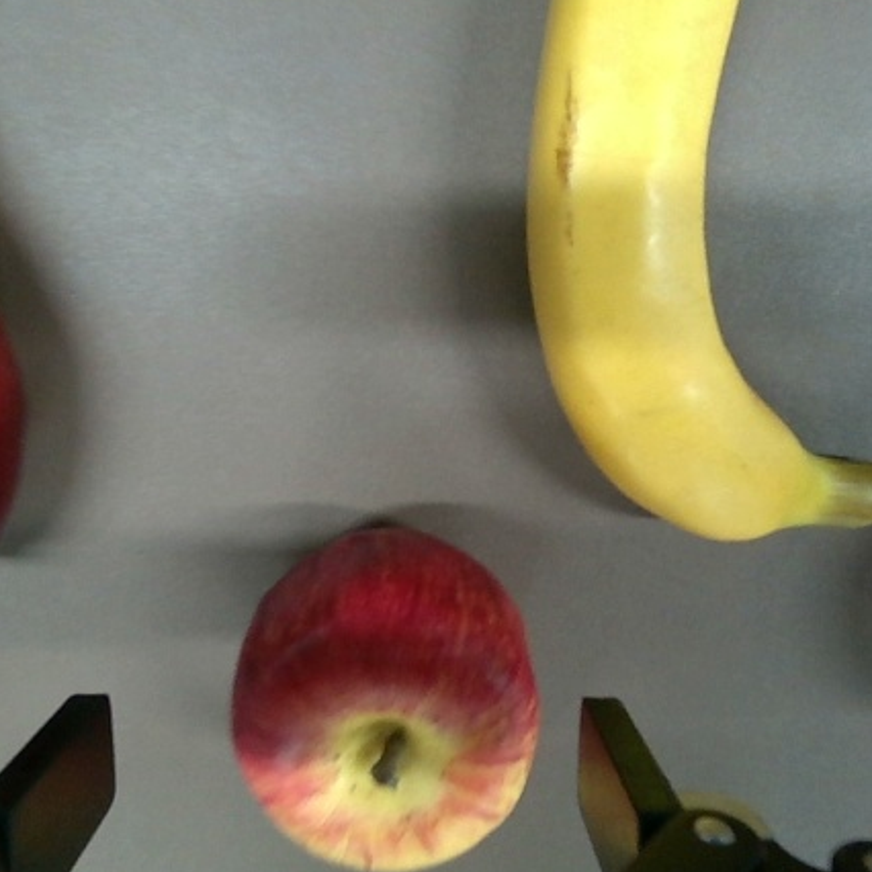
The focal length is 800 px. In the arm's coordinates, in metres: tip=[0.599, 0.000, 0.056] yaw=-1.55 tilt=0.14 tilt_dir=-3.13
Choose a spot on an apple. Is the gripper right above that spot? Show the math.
Apple: at (385, 692)
Where the gripper would land: (345, 740)
Error right in the image ≈ 0.008 m
Error up in the image ≈ 0.012 m
Image right, in the arm's axes = (cos(yaw), sin(yaw)) = (cos(-1.55), sin(-1.55)) = (0.021, -1.000)
Image up, in the arm's axes = (-sin(yaw), cos(yaw)) = (1.000, 0.021)
Move = error right × image right + error up × image up = 0.008 × (0.021, -1.000) + 0.012 × (1.000, 0.021) = (0.012, -0.008) m
Goal = tip + move = (0.599, 0.000) + (0.012, -0.008) = (0.611, -0.008) m
Distance to move = √(0.012² + (-0.008)²) = 0.014 m
Lined up (within 0.02 m)? 0.014 < 0.02, so yes
